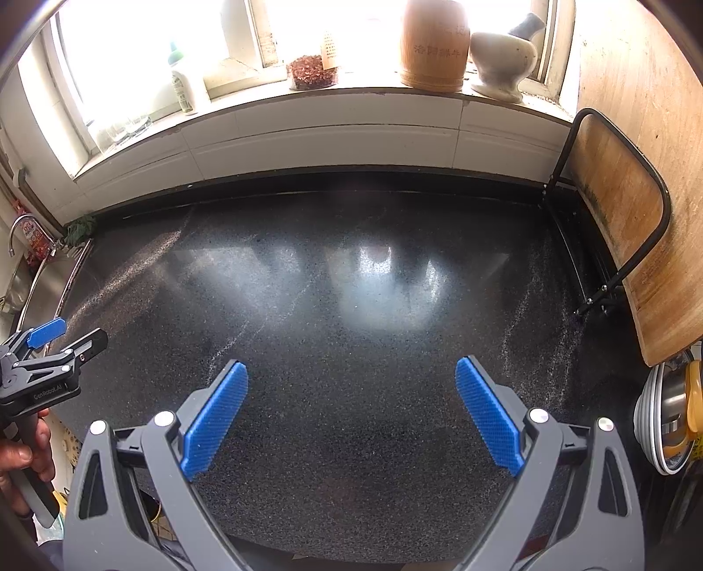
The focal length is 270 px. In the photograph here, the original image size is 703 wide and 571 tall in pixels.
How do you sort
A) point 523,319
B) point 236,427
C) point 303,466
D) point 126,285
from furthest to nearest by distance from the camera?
1. point 126,285
2. point 523,319
3. point 236,427
4. point 303,466

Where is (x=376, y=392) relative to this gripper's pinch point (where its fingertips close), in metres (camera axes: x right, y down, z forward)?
(0.023, 0.074, 0.139)

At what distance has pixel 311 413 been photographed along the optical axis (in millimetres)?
260

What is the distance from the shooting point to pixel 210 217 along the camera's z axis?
1.414 ft

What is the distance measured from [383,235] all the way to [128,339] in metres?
0.439

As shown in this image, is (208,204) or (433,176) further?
(208,204)

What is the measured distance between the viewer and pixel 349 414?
0.257 meters

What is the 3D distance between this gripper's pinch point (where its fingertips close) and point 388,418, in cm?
16.1

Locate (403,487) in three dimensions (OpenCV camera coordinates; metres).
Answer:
(0.050, 0.201, 0.212)

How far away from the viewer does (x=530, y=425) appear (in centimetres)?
6.1

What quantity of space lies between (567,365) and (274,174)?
20.60 inches

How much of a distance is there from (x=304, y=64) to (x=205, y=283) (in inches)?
13.83

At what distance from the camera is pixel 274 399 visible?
0.269 metres

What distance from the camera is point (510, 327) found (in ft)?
0.952

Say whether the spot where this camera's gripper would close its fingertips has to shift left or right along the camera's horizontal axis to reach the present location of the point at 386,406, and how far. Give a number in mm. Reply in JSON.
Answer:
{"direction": "right", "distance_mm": 33}

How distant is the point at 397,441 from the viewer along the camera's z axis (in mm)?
239

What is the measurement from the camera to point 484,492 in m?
0.197

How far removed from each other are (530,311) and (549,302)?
41 mm

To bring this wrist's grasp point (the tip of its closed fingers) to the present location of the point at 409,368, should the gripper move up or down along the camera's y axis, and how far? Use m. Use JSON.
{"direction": "down", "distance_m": 0.051}

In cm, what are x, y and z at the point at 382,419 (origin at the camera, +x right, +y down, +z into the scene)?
(2.9, 13.5, 25.3)

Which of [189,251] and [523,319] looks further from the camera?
[189,251]

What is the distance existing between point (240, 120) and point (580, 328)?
0.585m

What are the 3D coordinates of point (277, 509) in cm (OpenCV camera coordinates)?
(-8.0, 23.4, 20.3)

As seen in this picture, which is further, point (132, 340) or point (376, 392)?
point (132, 340)

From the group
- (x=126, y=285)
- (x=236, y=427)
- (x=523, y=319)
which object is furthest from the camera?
(x=126, y=285)

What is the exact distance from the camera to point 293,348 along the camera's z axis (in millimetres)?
299

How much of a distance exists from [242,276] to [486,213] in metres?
0.386
